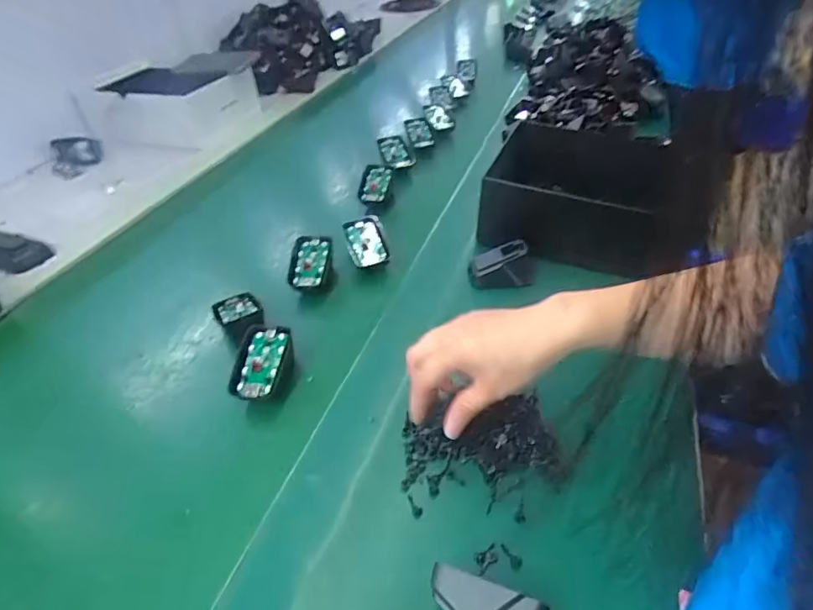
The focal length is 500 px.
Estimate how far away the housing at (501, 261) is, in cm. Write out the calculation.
Endpoints: (468, 267), (533, 266)
Real span: about 7.2 cm
Span in pixels = sqrt((533 - 468)^2 + (267 - 266)^2) = 65 px
Depth = focal length * real span / span in pixels = 500 * 7.2 / 65 = 55.4 cm
